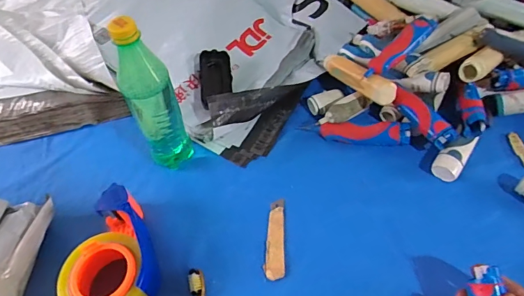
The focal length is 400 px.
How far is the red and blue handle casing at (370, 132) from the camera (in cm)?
58.6
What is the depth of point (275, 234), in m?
0.516
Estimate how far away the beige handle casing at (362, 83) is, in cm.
61.3
